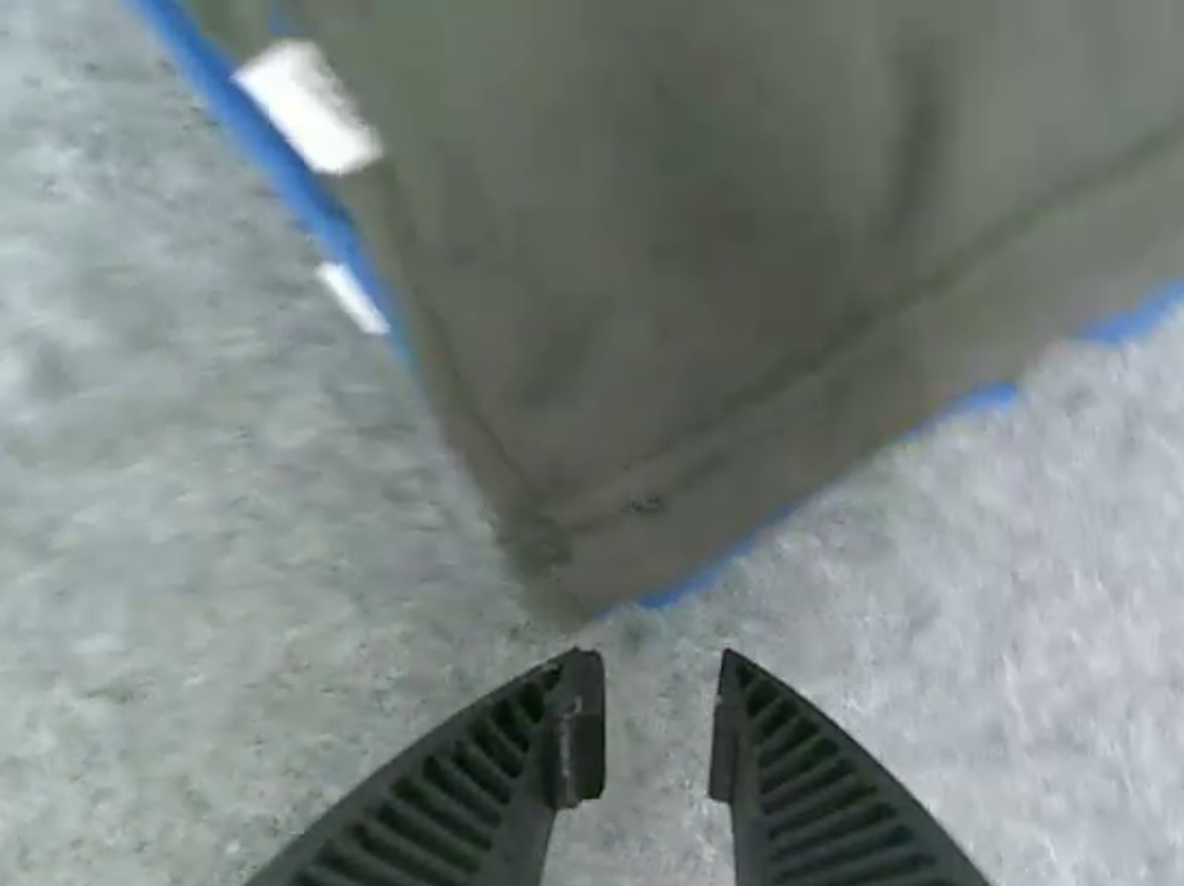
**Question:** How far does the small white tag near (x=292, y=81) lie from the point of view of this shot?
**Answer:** That's 12.3 centimetres.

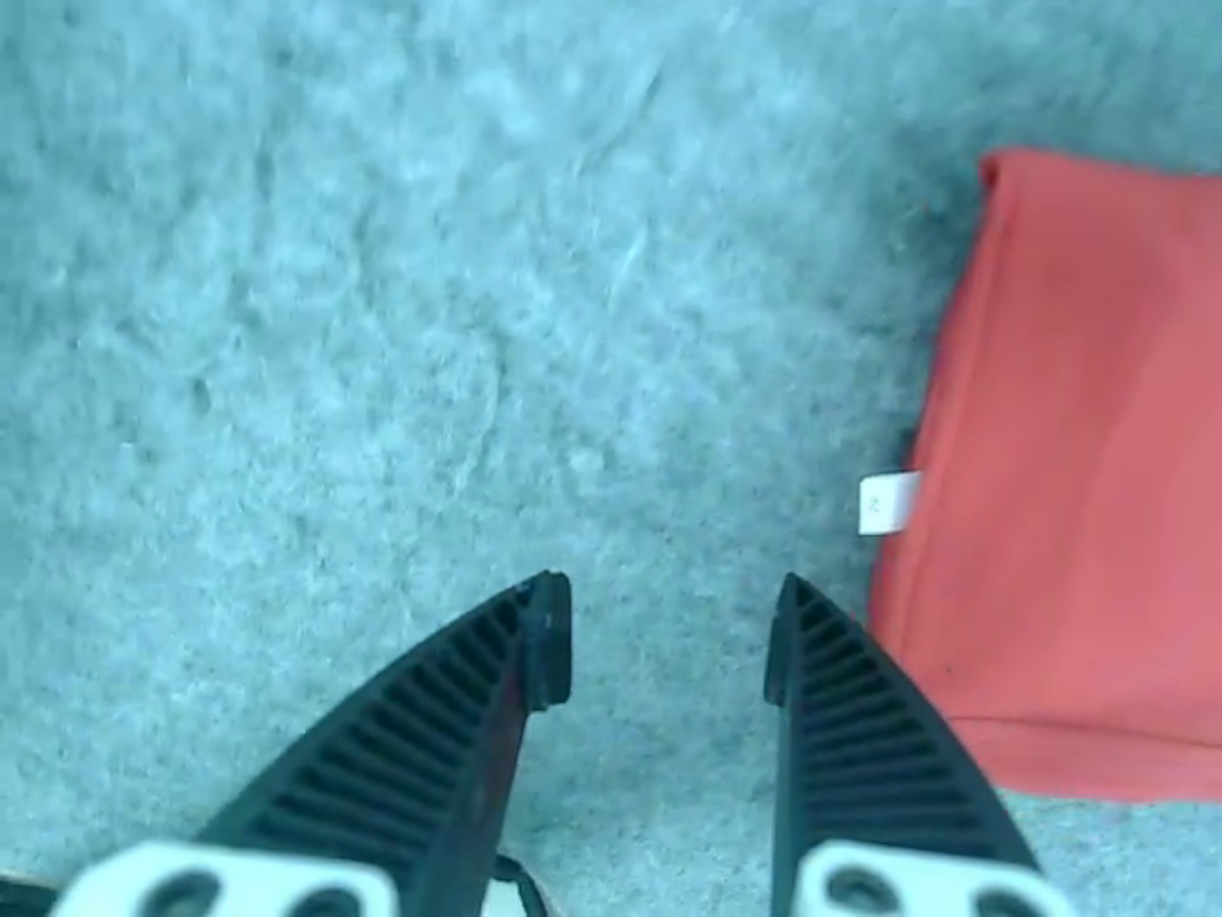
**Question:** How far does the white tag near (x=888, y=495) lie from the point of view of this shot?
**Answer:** That's 21.9 centimetres.

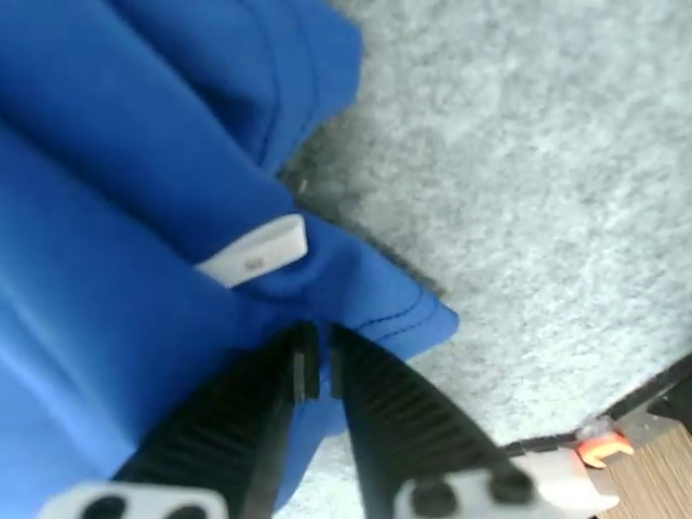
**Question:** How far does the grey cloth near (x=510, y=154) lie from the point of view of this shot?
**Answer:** That's 10.2 centimetres.

